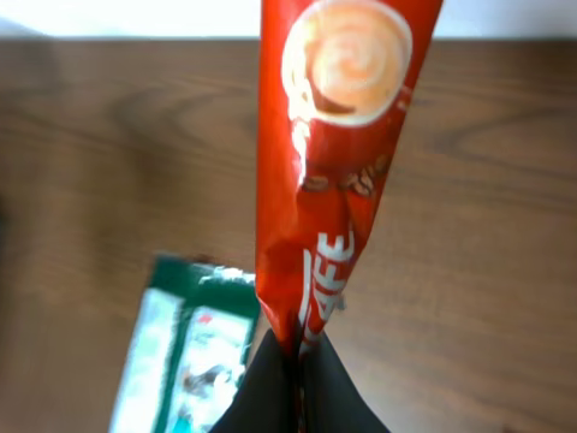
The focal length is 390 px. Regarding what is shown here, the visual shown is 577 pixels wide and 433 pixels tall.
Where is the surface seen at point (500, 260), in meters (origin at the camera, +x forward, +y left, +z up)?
(0.341, -0.186, -0.038)

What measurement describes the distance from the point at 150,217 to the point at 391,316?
28.9 centimetres

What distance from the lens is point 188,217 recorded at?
44.2 centimetres

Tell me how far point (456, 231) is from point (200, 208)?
10.48 inches

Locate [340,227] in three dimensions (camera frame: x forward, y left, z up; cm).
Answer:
(6.3, -0.8, -0.2)

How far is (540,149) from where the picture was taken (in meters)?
0.34

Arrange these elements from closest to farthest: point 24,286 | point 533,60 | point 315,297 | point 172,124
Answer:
point 315,297 → point 533,60 → point 172,124 → point 24,286

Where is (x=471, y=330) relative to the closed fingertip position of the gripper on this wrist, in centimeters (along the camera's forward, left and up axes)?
(24.5, -16.1, -6.5)

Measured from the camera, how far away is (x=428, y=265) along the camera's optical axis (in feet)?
1.18

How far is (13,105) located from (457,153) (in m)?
0.59

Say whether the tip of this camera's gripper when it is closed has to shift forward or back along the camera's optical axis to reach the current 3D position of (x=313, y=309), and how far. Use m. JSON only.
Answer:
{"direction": "back", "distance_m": 0.024}

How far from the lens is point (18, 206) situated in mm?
524

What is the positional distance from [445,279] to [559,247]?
0.10 meters

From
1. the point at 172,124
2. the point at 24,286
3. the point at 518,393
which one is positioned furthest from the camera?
the point at 24,286

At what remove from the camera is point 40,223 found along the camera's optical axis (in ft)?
1.67

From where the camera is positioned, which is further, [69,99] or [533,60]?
[69,99]

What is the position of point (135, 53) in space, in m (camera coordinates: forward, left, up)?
(0.498, 0.197, 0.210)

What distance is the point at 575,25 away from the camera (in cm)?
33.3

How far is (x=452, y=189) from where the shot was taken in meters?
0.36

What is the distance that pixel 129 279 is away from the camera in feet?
1.49

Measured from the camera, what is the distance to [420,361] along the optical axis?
0.35m

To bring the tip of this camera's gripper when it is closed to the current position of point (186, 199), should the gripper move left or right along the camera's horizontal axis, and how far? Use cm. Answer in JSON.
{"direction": "left", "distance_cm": 11.5}

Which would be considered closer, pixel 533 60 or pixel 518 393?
pixel 518 393

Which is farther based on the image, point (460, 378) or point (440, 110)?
point (440, 110)

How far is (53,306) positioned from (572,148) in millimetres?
585

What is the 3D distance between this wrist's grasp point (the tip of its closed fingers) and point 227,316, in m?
0.32

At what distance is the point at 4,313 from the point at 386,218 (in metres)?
0.50
